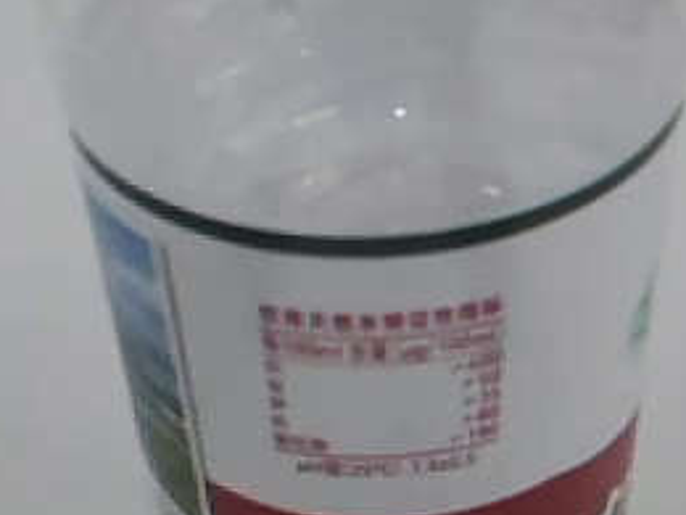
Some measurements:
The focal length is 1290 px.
[INFO] 3D dist point (286, 225) to point (220, 101): 1.2 cm
[INFO] measured depth of point (17, 511): 24.9 cm
[INFO] camera depth of the bottle at (375, 402): 12.4 cm
